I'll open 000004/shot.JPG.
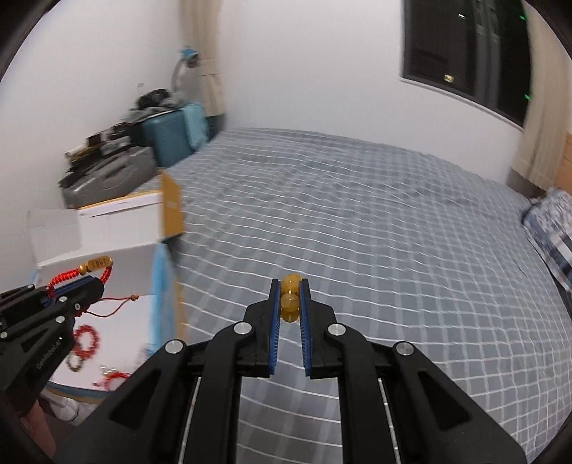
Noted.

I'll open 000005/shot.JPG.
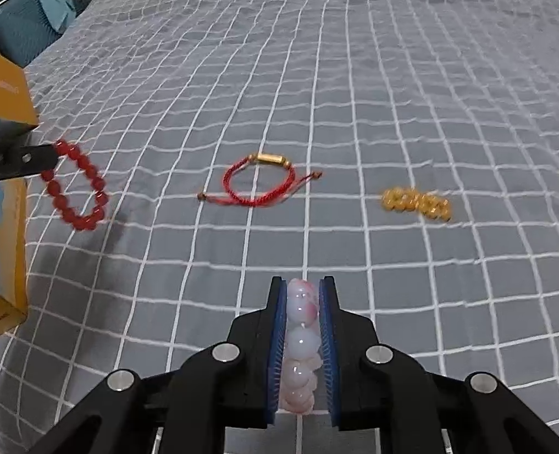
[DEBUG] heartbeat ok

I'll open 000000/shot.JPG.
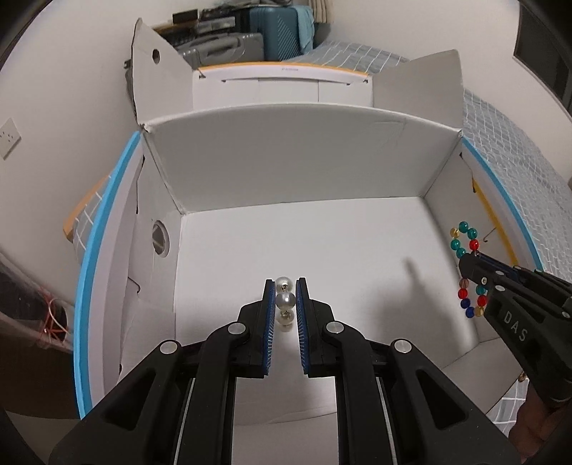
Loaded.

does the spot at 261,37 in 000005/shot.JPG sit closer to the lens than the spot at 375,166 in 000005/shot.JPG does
nope
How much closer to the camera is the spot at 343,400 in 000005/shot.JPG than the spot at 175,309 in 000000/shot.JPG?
4.6 in
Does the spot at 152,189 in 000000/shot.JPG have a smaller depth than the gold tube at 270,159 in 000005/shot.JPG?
yep
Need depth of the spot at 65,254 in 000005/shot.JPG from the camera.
11.6 in
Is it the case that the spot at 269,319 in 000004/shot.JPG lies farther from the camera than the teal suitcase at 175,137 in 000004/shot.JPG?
nope
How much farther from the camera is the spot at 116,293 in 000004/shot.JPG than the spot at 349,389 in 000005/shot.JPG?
9.9 in
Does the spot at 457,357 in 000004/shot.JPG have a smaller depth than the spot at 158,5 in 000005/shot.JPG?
yep
